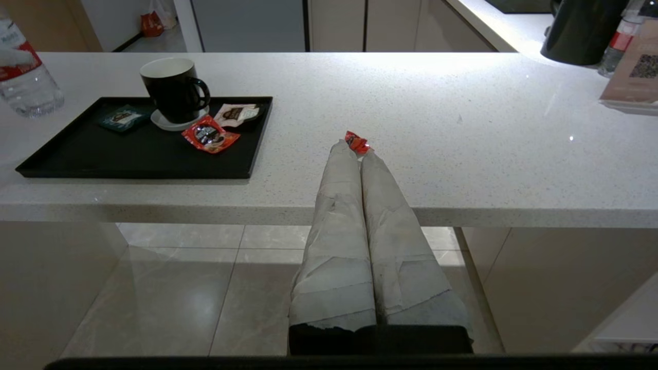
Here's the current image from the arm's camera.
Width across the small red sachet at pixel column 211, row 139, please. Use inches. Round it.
About 3 inches
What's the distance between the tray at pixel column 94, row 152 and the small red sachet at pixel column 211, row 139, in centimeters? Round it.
About 19 centimeters
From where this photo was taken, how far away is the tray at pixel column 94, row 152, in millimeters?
About 547 millimeters
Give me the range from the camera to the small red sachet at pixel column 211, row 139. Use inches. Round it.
About 22 inches
